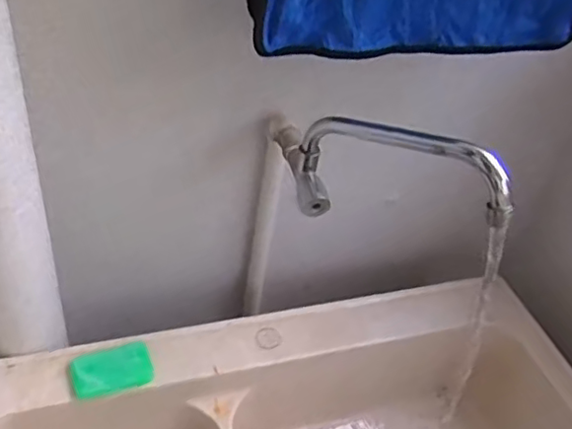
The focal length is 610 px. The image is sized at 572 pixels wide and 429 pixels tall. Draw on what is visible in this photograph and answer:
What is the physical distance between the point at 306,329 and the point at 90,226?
0.342 m

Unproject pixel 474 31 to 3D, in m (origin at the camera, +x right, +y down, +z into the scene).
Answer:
(0.195, -0.191, 0.663)

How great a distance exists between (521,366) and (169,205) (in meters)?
0.546

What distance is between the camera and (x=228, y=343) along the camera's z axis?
84.0 cm

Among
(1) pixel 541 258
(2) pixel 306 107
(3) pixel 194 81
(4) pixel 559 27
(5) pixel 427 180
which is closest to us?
(4) pixel 559 27

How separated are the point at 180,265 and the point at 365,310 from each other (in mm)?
290

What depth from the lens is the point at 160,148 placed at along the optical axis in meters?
0.801

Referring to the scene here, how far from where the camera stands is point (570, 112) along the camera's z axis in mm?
933

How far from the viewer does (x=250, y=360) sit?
2.741ft

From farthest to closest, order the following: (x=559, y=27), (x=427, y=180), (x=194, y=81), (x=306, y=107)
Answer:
(x=427, y=180) → (x=306, y=107) → (x=194, y=81) → (x=559, y=27)

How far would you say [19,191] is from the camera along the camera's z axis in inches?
24.58

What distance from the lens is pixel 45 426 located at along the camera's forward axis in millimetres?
811

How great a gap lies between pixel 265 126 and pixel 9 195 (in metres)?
0.329

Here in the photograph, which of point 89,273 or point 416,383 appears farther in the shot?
point 416,383

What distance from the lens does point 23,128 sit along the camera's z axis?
0.593m

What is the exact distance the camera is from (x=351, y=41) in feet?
2.060

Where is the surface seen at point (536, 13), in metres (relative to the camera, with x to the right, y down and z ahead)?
(0.254, -0.206, 0.657)

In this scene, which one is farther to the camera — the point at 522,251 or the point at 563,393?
the point at 522,251

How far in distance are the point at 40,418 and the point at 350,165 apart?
0.602m

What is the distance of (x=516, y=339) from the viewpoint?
0.926 metres

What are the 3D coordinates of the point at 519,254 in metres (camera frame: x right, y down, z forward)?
(0.408, 0.072, 1.127)

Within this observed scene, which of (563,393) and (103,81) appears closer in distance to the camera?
(103,81)

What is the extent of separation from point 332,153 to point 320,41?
40.9cm
